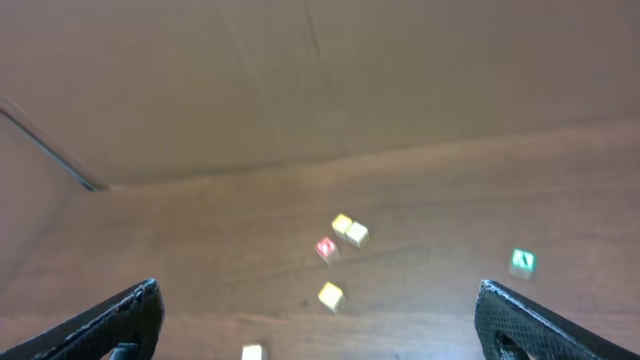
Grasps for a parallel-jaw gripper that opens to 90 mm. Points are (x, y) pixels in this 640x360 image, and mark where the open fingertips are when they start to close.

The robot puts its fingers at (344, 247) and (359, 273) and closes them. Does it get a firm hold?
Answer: No

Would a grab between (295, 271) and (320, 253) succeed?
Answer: No

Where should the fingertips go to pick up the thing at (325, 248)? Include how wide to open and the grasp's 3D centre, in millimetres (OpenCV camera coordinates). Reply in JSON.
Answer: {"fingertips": [[318, 261], [340, 244]], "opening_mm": 52, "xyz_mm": [23, 138, 600]}

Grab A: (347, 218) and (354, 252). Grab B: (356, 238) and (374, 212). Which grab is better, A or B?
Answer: A

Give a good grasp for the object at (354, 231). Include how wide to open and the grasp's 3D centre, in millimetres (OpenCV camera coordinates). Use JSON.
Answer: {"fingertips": [[342, 248], [362, 222]], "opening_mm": 64, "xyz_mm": [67, 106, 611]}

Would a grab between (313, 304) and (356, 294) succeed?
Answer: Yes

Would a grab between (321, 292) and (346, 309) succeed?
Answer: Yes

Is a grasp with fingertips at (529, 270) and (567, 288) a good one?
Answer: No

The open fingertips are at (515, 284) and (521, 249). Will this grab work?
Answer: Yes

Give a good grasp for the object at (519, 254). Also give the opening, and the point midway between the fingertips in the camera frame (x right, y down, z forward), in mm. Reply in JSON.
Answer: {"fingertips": [[502, 261], [541, 273]], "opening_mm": 51, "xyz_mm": [308, 134, 484]}

